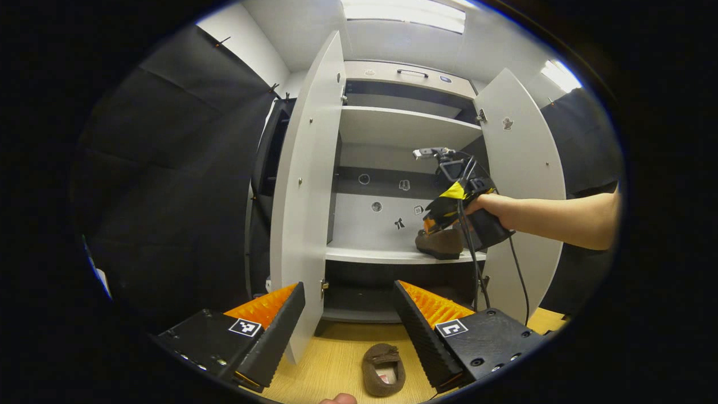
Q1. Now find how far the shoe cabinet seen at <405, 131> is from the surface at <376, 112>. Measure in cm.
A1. 14.9 cm

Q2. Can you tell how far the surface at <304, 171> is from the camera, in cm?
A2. 21.8 cm

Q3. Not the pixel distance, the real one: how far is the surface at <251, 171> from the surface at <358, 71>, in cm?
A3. 82.4 cm

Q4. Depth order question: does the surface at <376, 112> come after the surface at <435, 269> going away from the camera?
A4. No

